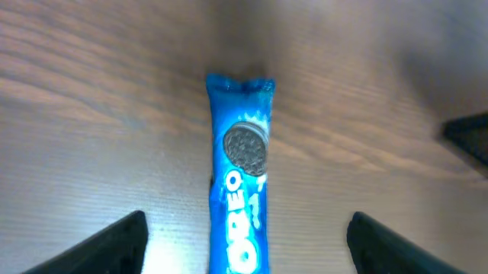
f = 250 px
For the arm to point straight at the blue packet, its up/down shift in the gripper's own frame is 1cm up.
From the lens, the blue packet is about 20cm away.
